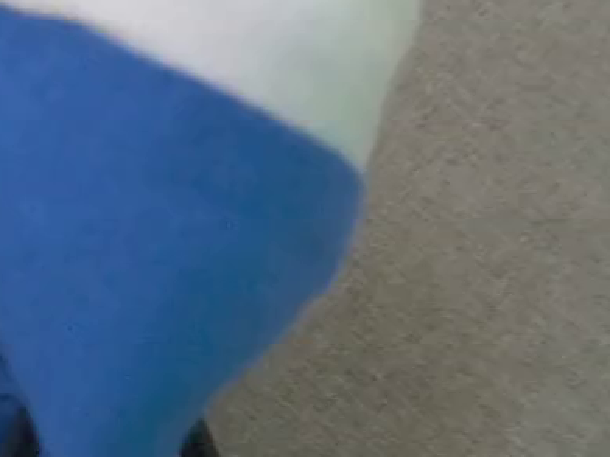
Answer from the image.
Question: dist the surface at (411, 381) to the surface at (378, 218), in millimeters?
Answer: 42 millimeters.

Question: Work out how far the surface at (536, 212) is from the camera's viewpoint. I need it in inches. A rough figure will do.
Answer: 9 inches.

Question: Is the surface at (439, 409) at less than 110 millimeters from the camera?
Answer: No.

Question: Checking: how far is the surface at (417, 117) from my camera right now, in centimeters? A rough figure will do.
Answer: 22 centimeters.

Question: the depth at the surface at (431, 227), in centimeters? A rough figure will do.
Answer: 21 centimeters.

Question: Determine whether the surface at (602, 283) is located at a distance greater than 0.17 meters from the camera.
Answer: Yes.

